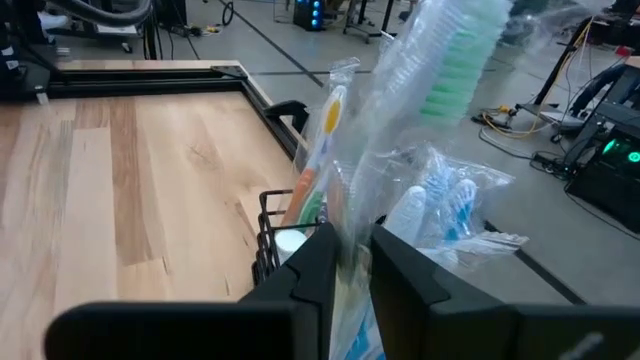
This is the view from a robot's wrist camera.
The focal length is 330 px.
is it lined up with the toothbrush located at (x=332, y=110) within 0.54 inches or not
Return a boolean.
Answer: false
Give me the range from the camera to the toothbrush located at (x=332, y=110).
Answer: 7.9 inches
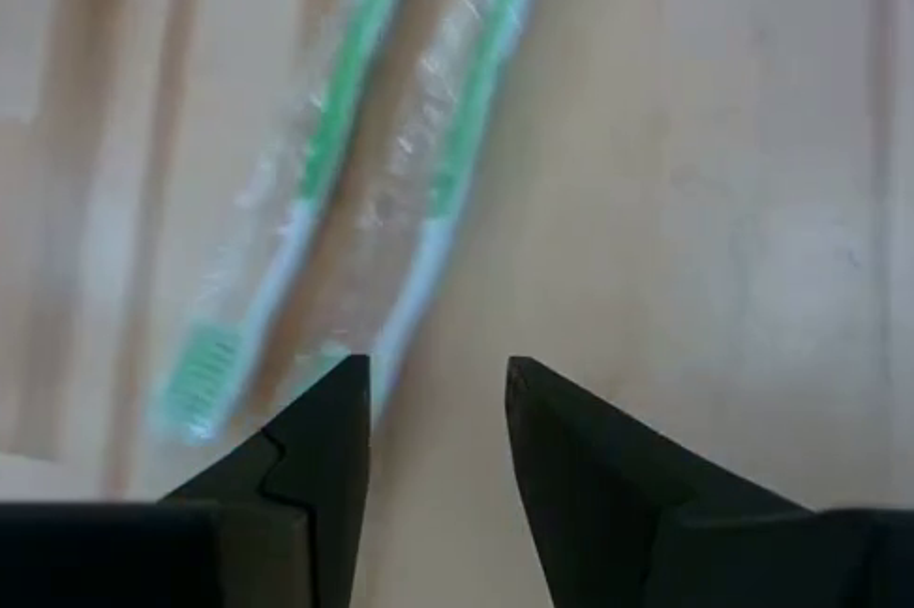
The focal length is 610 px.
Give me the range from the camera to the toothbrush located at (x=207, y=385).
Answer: 5.9 inches
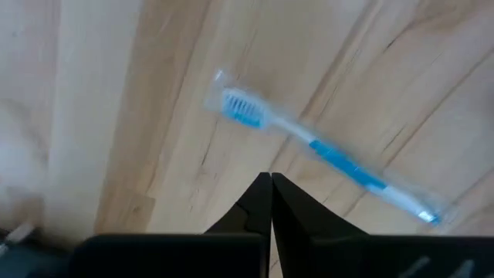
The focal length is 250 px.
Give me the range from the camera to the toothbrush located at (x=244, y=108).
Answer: 5.9 inches
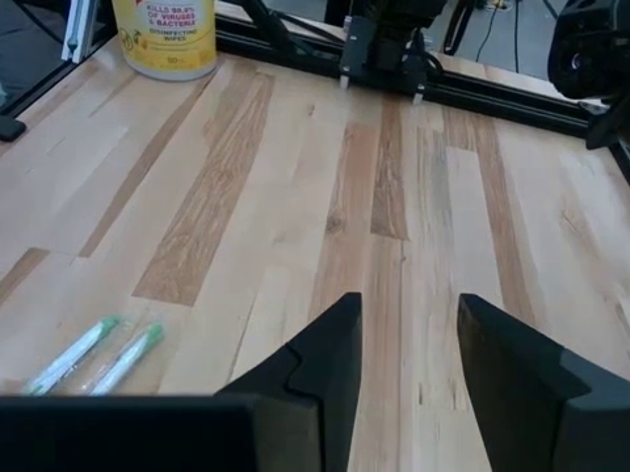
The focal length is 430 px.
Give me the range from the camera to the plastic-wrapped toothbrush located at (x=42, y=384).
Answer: 10.5 inches
